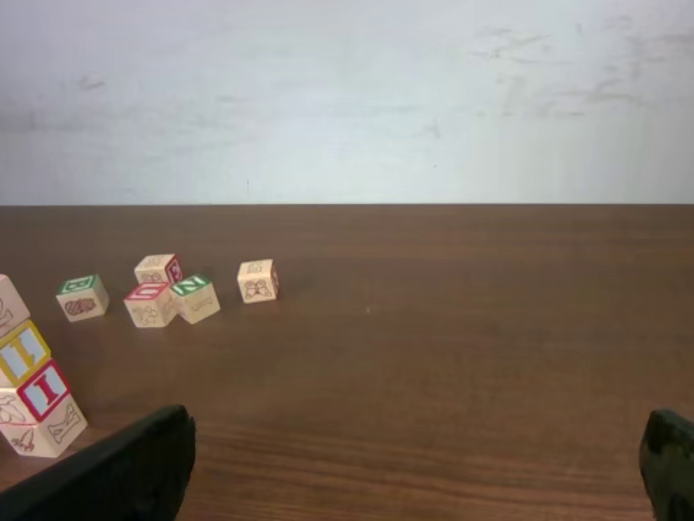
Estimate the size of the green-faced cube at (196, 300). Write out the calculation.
Actual span ≈ 4.0 cm
Edges: (186, 278), (205, 317)
Span in the image = √((205 - 186)² + (317 - 278)²) = 43 px
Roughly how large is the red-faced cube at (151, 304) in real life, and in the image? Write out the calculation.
Actual span ≈ 3.9 cm
Edges: (151, 282), (151, 326)
Span in the image = 326 - 282 = 44 px
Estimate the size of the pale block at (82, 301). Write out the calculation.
Actual span ≈ 3.8 cm
Edges: (77, 278), (87, 317)
Span in the image = √((87 - 77)² + (317 - 278)²) = 40 px
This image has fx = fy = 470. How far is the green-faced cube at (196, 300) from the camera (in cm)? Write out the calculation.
Depth = focal length · actual span / span in the image = 470 · 4.0 / 43 = 43.7 cm
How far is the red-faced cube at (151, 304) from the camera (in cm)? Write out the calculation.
Depth = focal length · actual span / span in the image = 470 · 3.9 / 44 = 41.7 cm
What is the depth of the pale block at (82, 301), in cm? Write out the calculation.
Depth = focal length · actual span / span in the image = 470 · 3.8 / 40 = 44.6 cm
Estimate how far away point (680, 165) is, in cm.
56.7
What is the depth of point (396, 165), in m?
0.616
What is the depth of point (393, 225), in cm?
58.5
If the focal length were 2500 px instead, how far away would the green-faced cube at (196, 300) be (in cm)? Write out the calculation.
Depth = focal length · actual span / span in the image = 2500 · 4.0 / 43 = 232.6 cm
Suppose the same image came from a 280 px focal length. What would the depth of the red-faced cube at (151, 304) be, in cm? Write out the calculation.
Depth = focal length · actual span / span in the image = 280 · 3.9 / 44 = 24.8 cm
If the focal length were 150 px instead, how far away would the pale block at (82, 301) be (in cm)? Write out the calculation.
Depth = focal length · actual span / span in the image = 150 · 3.8 / 40 = 14.2 cm
